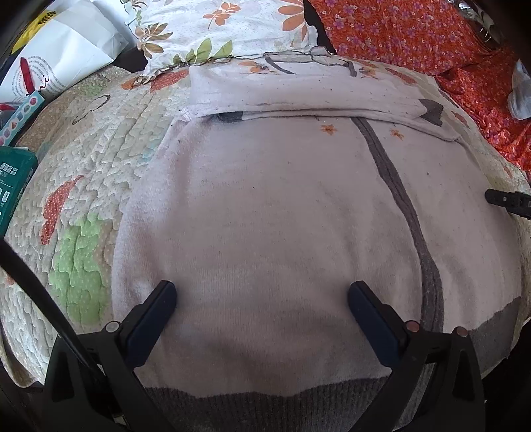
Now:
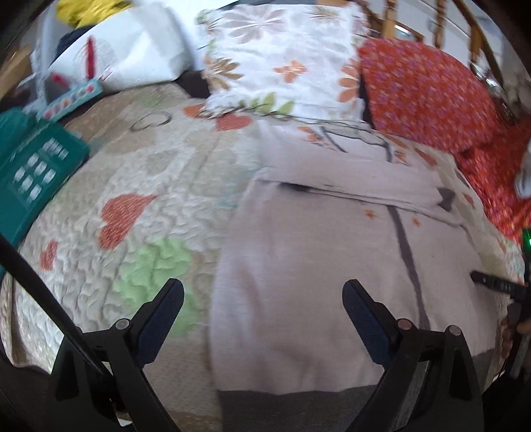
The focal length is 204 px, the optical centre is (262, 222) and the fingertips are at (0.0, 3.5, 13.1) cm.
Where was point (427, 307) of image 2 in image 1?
[431, 246]
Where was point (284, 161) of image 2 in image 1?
[209, 94]
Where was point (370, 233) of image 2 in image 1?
[330, 152]
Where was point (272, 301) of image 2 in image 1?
[180, 266]
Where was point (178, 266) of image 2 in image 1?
[91, 242]
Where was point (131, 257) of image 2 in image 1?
[59, 246]
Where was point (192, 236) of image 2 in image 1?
[106, 205]
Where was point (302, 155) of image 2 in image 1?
[235, 83]
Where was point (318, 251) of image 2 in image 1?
[252, 186]
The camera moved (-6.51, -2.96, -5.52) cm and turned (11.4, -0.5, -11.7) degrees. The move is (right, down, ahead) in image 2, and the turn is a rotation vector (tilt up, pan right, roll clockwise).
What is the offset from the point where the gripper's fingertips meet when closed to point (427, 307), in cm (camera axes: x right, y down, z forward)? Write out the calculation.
Same point in image 1: (431, 246)
Lens distortion: too large to triangulate
Depth by eye ~ 15.5 cm
Right of the camera ~ 18.1 cm
Down from the camera ~ 9.3 cm
From the fingertips = (right, down, depth) - fingertips = (18.1, 9.3, 15.5) - (0.0, 3.5, 13.1) = (18.1, 5.8, 2.4) cm
Is that point where the fingertips would close? no
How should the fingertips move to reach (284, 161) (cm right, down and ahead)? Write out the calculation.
Same point in image 1: (209, 94)
Lens distortion: too large to triangulate
Depth by eye ~ 27.6 cm
Right of the camera ~ 3.0 cm
Down from the camera ~ -8.5 cm
From the fingertips = (right, down, depth) - fingertips = (3.0, -8.5, 27.6) - (0.0, 3.5, 13.1) = (3.0, -12.0, 14.5) cm
Is that point where the fingertips would close? no
